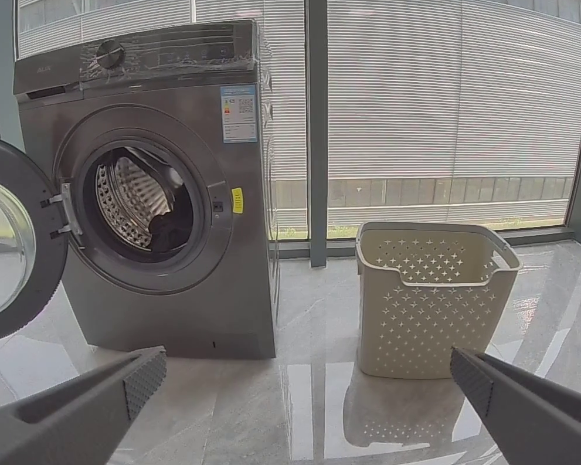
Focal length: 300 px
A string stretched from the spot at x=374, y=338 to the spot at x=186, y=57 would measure 0.731 m.
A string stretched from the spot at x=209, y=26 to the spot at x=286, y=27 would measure 0.686 m.
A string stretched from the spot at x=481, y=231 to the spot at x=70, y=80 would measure 1.070 m.
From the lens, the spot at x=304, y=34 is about 1.027 m away.
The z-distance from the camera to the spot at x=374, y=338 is 0.704 m.
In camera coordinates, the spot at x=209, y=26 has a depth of 0.481 m.
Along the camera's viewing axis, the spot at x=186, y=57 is 0.496 m out.
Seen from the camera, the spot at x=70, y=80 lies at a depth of 0.504 m.
